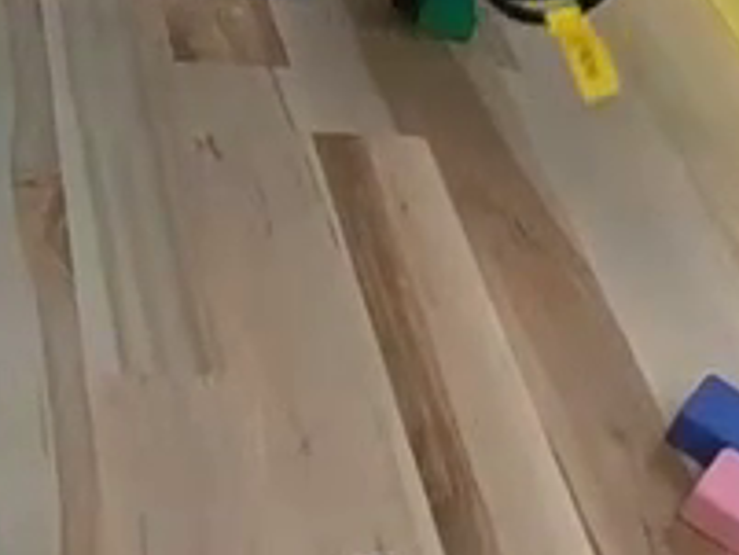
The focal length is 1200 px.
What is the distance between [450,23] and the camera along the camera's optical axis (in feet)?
1.687

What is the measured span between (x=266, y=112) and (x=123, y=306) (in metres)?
0.116

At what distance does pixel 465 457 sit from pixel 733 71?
28.8 cm

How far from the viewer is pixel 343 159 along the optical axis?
1.447ft

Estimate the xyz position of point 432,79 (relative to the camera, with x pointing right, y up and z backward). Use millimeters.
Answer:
(27, 79, -492)

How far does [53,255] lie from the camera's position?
1.238 feet

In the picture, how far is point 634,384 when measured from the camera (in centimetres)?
38.6

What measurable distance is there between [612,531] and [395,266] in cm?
11.9

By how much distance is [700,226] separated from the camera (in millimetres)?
459

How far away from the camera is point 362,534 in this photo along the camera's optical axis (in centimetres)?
32.2

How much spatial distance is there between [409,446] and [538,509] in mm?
42

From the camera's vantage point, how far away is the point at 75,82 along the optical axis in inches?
17.40

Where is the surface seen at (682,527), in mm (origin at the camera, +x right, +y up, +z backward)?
(94, -75, -346)

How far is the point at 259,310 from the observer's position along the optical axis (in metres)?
0.377

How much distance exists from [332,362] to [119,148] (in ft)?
0.369

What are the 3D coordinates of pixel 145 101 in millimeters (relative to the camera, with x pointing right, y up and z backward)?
(-77, 61, -442)

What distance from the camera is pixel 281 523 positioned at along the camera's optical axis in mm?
320
